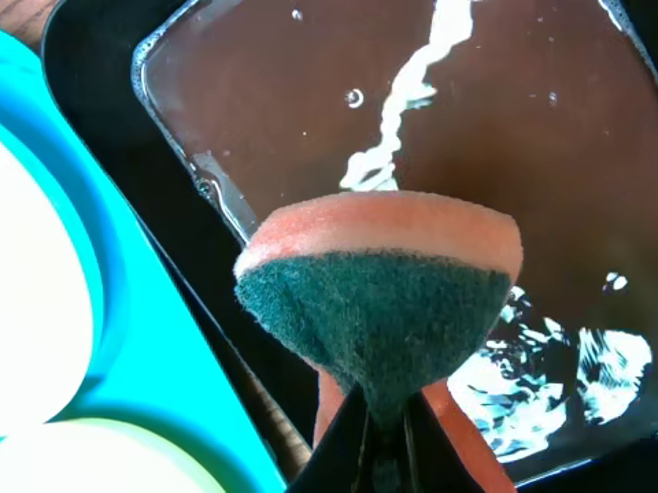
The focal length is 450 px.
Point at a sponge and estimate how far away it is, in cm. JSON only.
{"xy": [381, 293], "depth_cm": 8.0}
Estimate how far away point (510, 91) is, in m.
0.164
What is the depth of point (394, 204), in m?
0.085
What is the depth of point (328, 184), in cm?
18.4
